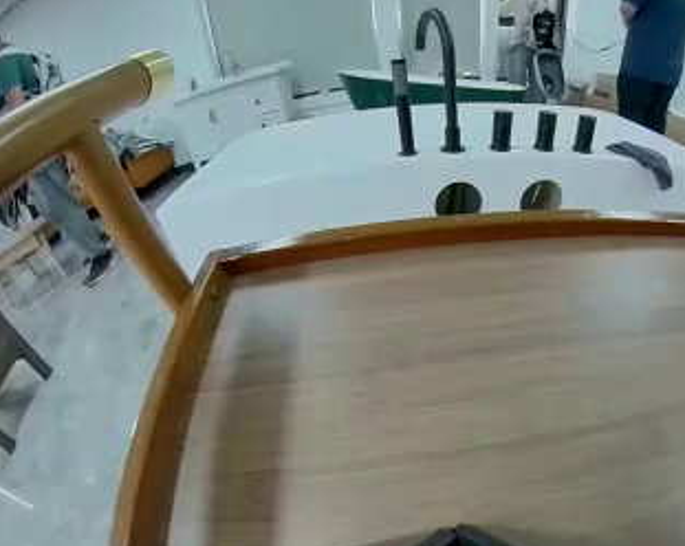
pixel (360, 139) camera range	0.91 m
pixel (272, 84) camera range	2.97 m
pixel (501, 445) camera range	0.10 m
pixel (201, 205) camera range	0.80 m
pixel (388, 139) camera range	0.87 m
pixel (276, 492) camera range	0.12 m
